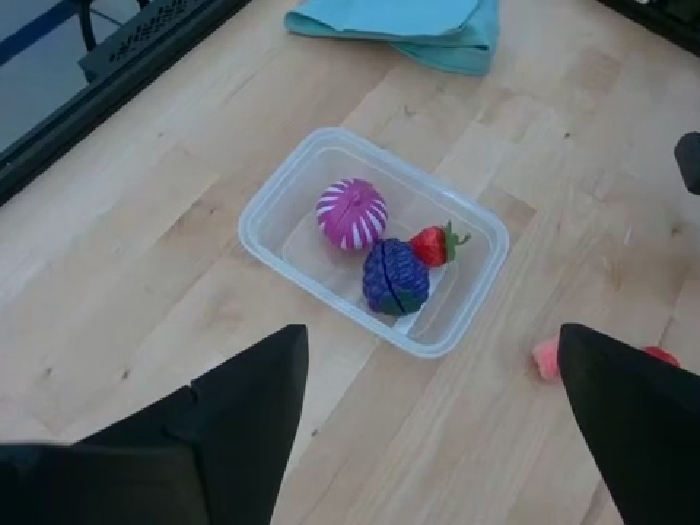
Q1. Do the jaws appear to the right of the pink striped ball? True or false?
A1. True

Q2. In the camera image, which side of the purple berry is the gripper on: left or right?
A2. Right

